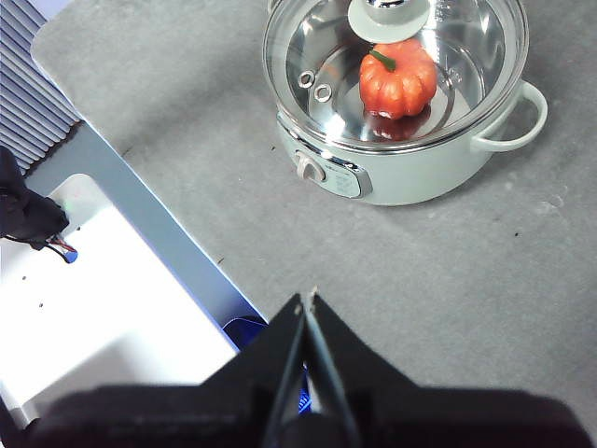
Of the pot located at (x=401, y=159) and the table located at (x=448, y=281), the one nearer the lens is the pot.
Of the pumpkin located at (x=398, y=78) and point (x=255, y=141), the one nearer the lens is the pumpkin located at (x=398, y=78).
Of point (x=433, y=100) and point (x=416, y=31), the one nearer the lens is point (x=416, y=31).
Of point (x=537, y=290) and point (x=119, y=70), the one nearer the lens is point (x=537, y=290).
